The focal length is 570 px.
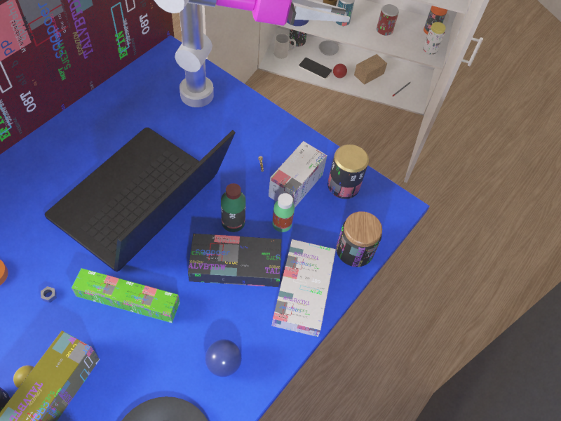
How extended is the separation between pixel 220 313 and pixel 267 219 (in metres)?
0.238

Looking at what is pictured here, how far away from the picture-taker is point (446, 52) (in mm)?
2437

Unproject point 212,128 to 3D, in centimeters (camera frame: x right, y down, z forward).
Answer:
(-16.3, -19.7, 137.2)

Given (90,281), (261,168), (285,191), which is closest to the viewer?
(90,281)

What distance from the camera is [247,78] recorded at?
266.1 centimetres

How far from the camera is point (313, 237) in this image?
48.53 inches

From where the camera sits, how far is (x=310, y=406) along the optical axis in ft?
6.261

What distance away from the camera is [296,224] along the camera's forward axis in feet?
4.092

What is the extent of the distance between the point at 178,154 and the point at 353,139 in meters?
1.348

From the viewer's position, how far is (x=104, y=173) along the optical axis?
126.7 cm

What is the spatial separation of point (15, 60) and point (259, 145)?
0.544 meters

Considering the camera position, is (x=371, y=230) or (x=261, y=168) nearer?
(x=371, y=230)

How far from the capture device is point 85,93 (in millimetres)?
1397

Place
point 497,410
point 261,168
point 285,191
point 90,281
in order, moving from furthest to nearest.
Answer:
point 261,168 → point 285,191 → point 90,281 → point 497,410

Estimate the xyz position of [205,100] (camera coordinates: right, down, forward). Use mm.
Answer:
(-182, -265, 1388)

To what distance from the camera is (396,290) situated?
215.6 cm

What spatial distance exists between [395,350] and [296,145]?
1.003m

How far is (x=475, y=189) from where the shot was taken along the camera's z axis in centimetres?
242.9

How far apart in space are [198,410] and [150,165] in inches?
21.62

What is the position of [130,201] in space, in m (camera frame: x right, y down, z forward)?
(-0.322, -0.019, 1.232)

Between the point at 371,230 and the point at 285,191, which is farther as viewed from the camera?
the point at 285,191

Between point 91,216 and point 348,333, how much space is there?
1.143m
